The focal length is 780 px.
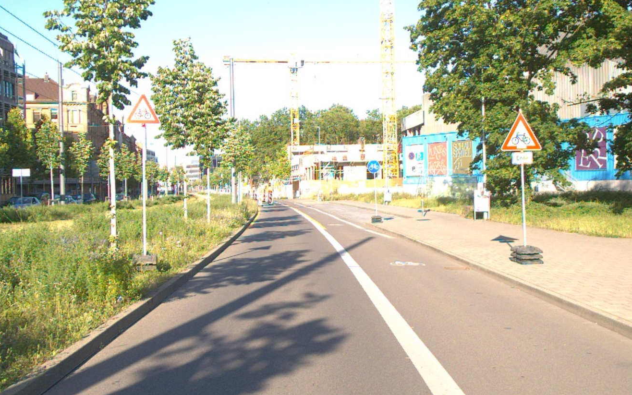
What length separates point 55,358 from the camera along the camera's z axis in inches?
258

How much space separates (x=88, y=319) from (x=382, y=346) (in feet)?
10.2

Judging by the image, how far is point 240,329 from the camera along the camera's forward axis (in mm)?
8525

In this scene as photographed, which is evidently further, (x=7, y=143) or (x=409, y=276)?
(x=7, y=143)

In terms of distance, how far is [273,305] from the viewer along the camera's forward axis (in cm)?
1038

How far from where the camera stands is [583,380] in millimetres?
6400

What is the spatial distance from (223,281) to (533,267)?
5.86 m

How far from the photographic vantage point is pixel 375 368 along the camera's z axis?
265 inches

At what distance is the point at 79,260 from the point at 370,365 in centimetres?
462

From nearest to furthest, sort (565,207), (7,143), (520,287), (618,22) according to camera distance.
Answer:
(520,287)
(618,22)
(565,207)
(7,143)

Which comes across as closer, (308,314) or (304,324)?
(304,324)

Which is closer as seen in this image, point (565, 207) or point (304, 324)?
point (304, 324)

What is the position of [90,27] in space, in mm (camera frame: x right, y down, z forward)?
(-4031, -2900, 13833)

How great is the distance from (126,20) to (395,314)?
7.93 metres

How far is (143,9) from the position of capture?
1423 cm

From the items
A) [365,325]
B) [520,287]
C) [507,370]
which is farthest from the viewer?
[520,287]

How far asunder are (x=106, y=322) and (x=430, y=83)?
31.4 metres

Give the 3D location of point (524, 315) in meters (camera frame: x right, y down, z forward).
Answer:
(2.62, 1.42, 9.77)

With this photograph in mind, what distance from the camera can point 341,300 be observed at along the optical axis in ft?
36.3

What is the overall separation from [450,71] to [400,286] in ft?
99.3

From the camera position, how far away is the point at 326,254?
19170mm

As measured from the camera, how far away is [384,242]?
23640mm

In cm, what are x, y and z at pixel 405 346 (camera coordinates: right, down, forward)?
(89, 142, 775)
